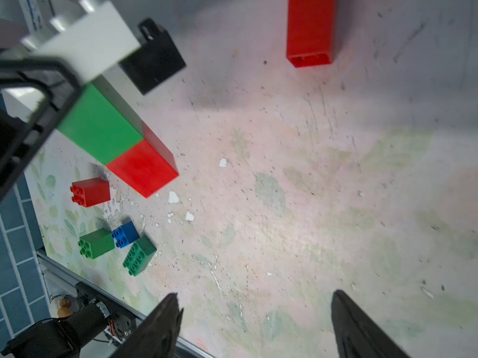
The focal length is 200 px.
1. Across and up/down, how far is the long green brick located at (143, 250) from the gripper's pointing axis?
left 17.1 centimetres and down 14.0 centimetres
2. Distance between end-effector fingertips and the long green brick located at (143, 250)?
around 28.4 centimetres
